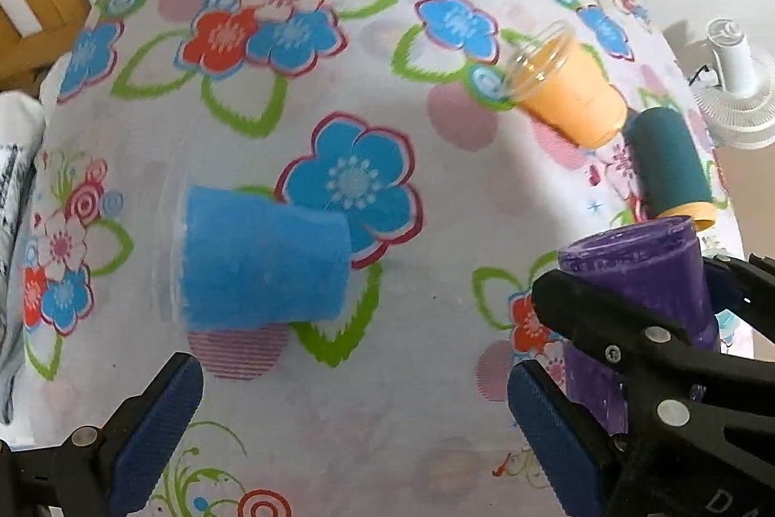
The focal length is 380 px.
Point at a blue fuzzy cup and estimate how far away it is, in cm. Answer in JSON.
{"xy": [261, 262], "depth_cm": 14.5}
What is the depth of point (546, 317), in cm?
10.7
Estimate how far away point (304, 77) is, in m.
0.237
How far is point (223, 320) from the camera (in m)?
0.148
